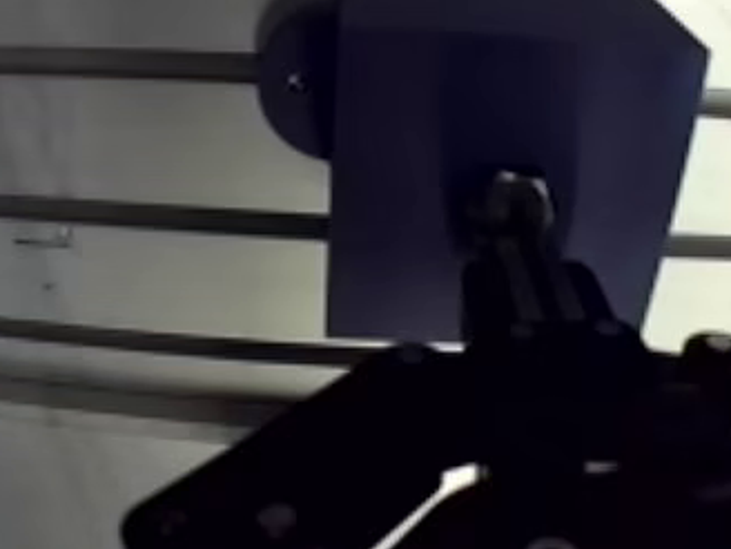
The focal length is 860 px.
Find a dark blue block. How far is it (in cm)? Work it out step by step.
Location: (520, 70)
Opposite edges: (335, 142), (685, 158)
Apparent span = √((685 - 335)² + (158 - 142)²) = 350 px
Actual span ≈ 7.3 cm
Depth = focal length × actual span / apparent span = 860 × 7.3 / 350 = 17.9 cm
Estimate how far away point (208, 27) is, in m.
0.230
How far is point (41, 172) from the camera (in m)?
0.251
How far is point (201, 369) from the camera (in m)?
0.289
